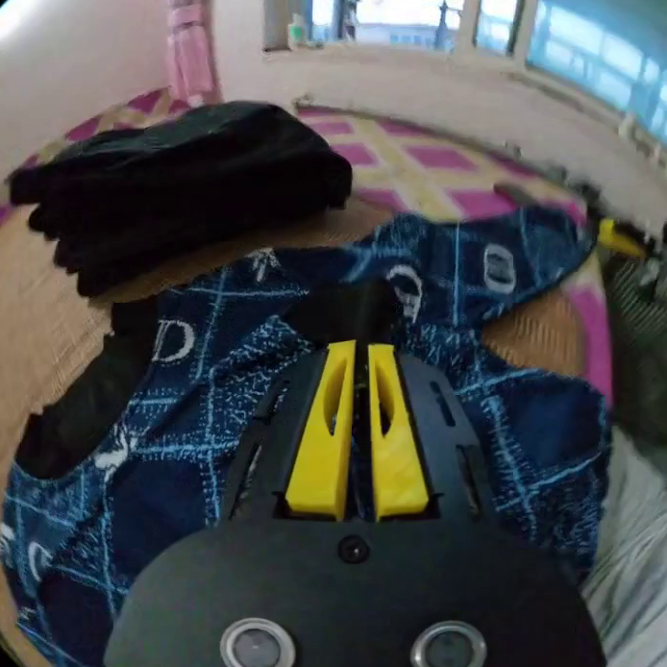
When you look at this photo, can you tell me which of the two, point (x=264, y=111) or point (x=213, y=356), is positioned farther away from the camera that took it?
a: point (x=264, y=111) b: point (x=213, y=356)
a
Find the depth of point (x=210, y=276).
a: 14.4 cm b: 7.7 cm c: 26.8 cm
c
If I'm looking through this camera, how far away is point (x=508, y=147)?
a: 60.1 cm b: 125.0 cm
a
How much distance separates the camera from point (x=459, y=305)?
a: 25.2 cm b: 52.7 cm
a
